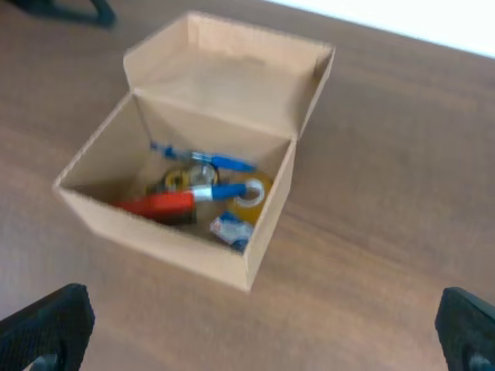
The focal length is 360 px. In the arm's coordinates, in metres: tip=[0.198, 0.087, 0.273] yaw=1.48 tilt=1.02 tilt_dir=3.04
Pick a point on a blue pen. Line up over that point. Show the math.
Blue pen: at (222, 160)
Spot straight below the gripper: below the image
Gap right in the image ≈ -0.049 m
Gap up in the image ≈ 0.228 m
Image right, in the arm's axes = (cos(yaw), sin(yaw)) = (cos(1.48), sin(1.48)) = (0.091, 0.996)
Image up, in the arm's axes = (-sin(yaw), cos(yaw)) = (-0.996, 0.091)
Move = gap right × image right + gap up × image up = -0.049 × (0.091, 0.996) + 0.228 × (-0.996, 0.091) = (-0.232, -0.028) m
Target = tip + move = (0.198, 0.087) + (-0.232, -0.028) = (-0.034, 0.059) m
Distance to move = √((-0.232)² + (-0.028)²) = 0.234 m
Lined up before the move (within 0.02 m)? 0.234 ≥ 0.02, so no
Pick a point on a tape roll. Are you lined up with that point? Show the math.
Tape roll: at (244, 205)
Spot straight below the gripper: below the image
Gap right in the image ≈ -0.021 m
Gap up in the image ≈ 0.174 m
Image right, in the arm's axes = (cos(yaw), sin(yaw)) = (cos(1.48), sin(1.48)) = (0.091, 0.996)
Image up, in the arm's axes = (-sin(yaw), cos(yaw)) = (-0.996, 0.091)
Move = gap right × image right + gap up × image up = -0.021 × (0.091, 0.996) + 0.174 × (-0.996, 0.091) = (-0.175, -0.005) m
Target = tip + move = (0.198, 0.087) + (-0.175, -0.005) = (0.023, 0.082) m
Distance to move = √((-0.175)² + (-0.005)²) = 0.175 m
Lined up (within 0.02 m)? 0.175 ≥ 0.02, so no
